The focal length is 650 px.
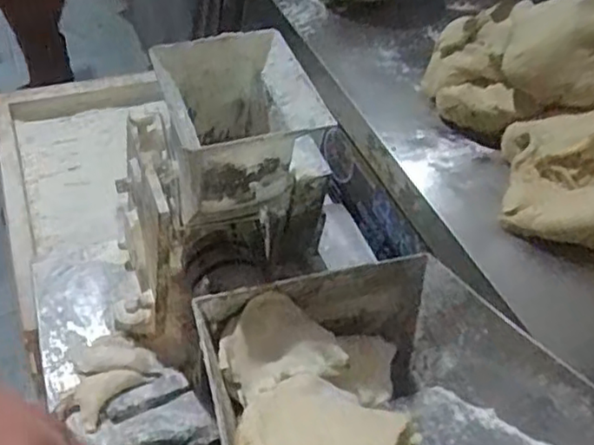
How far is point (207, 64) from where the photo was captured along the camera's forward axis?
547 mm

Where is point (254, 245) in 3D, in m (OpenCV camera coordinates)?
(-0.048, 0.023, 0.681)

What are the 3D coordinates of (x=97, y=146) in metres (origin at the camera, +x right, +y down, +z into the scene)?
(-0.330, -0.126, 1.024)

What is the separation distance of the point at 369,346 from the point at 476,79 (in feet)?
1.407

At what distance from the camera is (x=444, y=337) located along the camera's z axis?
0.541m

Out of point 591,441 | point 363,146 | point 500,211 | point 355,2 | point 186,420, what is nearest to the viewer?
point 591,441

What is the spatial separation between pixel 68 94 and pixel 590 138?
788 millimetres

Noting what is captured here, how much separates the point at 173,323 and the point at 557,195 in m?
0.434

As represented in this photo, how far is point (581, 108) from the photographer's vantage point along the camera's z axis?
0.769m

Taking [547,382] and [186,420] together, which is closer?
[547,382]

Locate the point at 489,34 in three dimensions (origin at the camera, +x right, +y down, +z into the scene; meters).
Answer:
(0.228, -0.230, 0.817)

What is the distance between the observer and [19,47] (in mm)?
2134

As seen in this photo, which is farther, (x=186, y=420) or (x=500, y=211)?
(x=500, y=211)

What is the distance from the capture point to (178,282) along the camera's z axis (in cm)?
67.8

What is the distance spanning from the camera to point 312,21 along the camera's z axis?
3.296 ft

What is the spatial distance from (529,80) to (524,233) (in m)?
0.174

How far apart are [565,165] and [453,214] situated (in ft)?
0.415

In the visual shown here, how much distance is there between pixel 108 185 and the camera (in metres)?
0.959

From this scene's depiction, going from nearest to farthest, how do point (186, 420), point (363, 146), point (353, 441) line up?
point (353, 441), point (186, 420), point (363, 146)

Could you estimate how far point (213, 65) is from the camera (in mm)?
551

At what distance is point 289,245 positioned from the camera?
0.693 metres

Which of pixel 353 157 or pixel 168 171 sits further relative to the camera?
pixel 353 157

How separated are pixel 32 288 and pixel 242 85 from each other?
15.98 inches
